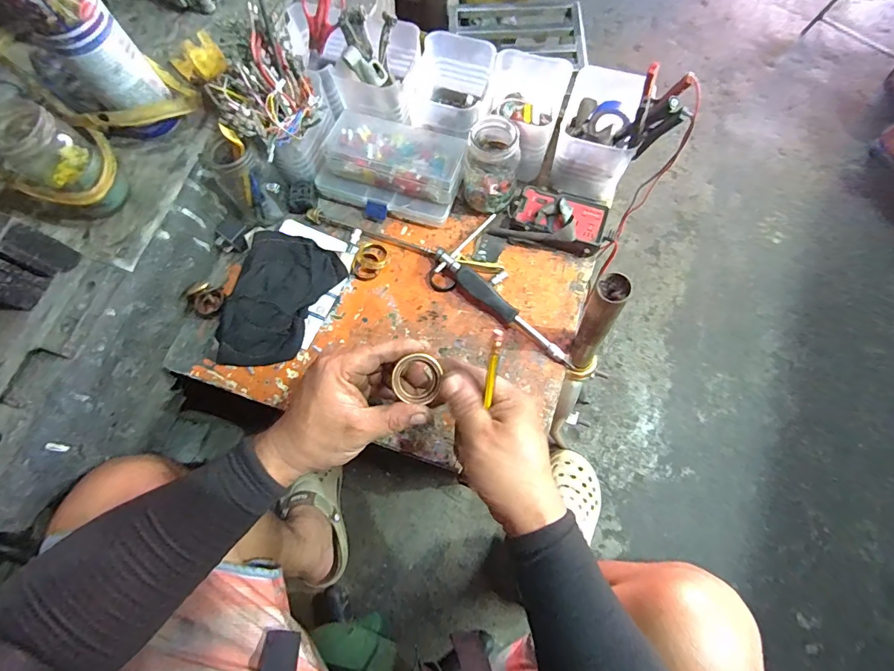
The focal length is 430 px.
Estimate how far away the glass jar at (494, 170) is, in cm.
49.6
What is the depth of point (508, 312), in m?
0.480
